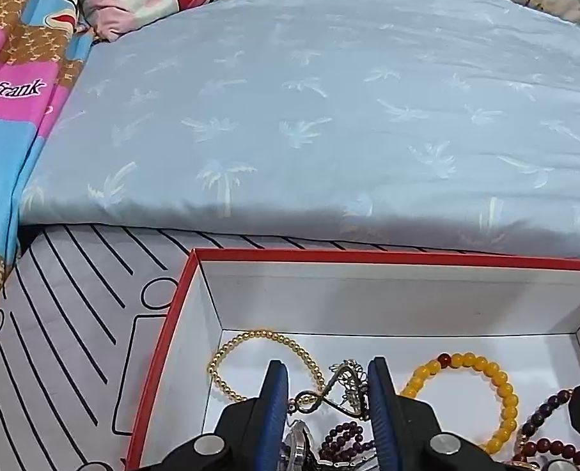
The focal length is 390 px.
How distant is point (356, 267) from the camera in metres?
0.18

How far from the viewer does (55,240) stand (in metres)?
0.28

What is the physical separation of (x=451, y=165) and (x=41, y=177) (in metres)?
0.33

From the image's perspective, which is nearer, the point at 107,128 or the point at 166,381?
the point at 166,381

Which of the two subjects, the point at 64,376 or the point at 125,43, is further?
the point at 125,43

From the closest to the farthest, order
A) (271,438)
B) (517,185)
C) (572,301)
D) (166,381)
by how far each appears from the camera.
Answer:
(271,438)
(166,381)
(572,301)
(517,185)

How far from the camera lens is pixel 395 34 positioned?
52.9 centimetres

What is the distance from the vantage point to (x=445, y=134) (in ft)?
1.00

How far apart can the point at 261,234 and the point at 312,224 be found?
0.04 metres

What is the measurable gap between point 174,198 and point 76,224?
10.7 cm

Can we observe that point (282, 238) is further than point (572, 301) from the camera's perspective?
Yes

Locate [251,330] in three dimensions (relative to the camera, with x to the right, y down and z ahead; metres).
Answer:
(-0.022, 0.053, 0.216)

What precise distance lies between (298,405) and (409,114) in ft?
0.87

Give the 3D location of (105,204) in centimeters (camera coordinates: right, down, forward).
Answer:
(-13.4, -2.4, 26.5)

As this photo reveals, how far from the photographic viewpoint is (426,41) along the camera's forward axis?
511mm

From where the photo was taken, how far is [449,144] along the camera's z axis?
0.964ft

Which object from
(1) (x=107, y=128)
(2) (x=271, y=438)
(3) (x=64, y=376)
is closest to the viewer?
(2) (x=271, y=438)

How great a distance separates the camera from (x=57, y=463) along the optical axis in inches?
6.20

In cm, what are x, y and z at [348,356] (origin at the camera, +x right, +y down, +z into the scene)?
(3.1, 6.5, 20.3)

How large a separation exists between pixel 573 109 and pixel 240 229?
0.42m

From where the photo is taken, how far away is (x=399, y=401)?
91mm

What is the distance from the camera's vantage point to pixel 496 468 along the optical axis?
6.0cm

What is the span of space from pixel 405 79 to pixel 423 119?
96 millimetres
